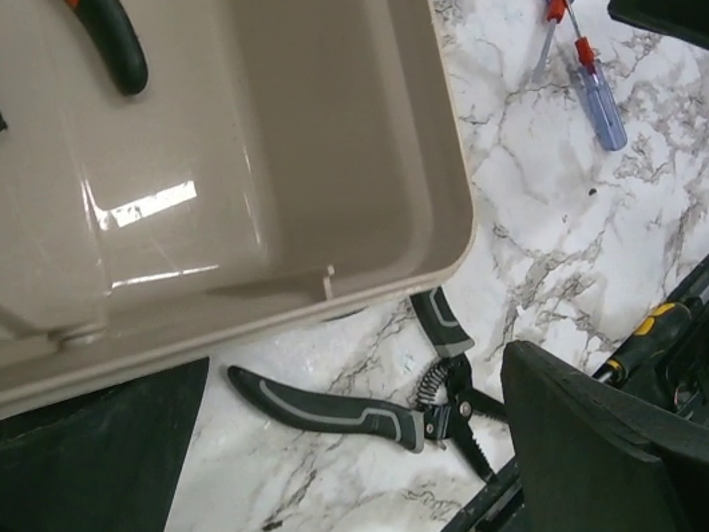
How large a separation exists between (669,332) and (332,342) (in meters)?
0.295

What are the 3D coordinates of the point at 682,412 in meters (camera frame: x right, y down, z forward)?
(0.263, 0.117, 0.399)

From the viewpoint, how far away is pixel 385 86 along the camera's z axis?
0.549 ft

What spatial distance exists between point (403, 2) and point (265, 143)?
0.297 feet

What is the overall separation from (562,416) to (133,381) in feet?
0.284

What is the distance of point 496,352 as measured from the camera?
308 mm

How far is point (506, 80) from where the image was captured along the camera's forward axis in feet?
1.130

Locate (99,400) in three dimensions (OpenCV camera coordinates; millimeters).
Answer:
(-48, 25, 99)

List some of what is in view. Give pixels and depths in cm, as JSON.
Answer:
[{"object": "box wall", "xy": [428, 161], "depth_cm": 16.0}]

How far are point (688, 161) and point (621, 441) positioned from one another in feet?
1.643

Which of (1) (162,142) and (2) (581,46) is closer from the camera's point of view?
(1) (162,142)

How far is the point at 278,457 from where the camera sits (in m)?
0.227

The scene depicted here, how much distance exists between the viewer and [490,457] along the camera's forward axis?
0.294 meters

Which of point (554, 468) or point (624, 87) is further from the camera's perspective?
point (624, 87)

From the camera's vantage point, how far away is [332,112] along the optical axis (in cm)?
19.0

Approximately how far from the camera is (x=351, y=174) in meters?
0.187

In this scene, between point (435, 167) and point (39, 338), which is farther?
point (39, 338)

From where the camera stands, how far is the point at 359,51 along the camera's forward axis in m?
0.175
